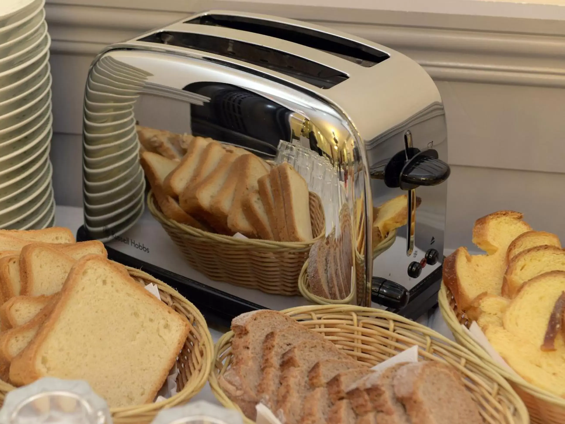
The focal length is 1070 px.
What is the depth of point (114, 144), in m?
0.95
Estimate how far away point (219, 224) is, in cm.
89.5
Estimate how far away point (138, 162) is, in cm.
93.6
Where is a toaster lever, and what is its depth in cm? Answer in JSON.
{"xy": [424, 170], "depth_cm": 84.7}
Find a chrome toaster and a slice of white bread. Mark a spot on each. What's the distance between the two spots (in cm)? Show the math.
Chrome toaster: pixel (275, 123), depth ≈ 84.0 cm
Slice of white bread: pixel (114, 320), depth ≈ 82.9 cm
Difference in the image plane ≈ 19.8 cm
Depth difference = 84.0 - 82.9 = 1.1 cm
Total distance = √(difference in the image plane² + depth difference²) = √(19.8² + 1.1²) = 19.8 cm
